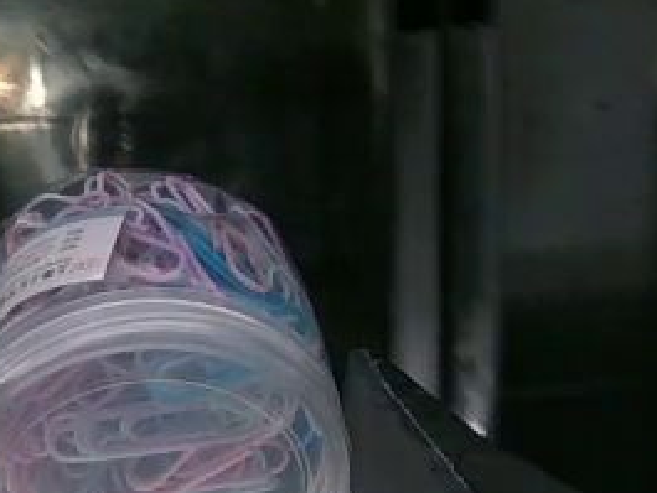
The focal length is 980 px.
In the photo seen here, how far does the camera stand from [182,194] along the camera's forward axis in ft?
0.561

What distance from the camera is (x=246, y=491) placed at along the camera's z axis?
0.497ft

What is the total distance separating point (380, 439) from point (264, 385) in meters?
0.027

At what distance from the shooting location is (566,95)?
25.6cm

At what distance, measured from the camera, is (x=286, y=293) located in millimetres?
160

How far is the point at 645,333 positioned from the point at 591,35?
0.273 ft

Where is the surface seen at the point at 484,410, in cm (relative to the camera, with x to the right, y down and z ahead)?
(2.9, 3.1, 19.1)

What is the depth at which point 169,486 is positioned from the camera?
0.489ft

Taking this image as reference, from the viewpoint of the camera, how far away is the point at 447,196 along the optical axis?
0.177 m

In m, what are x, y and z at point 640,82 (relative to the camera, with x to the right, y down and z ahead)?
(0.078, -0.041, 0.258)

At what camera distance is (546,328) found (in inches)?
10.79

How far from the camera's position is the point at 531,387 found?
278 mm

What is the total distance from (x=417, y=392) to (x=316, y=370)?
2.6cm

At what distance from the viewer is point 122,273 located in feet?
0.481

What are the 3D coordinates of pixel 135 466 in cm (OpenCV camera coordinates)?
(-3.0, 3.4, 14.7)

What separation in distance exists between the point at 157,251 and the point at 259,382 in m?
0.027

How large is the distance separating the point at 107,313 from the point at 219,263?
23mm
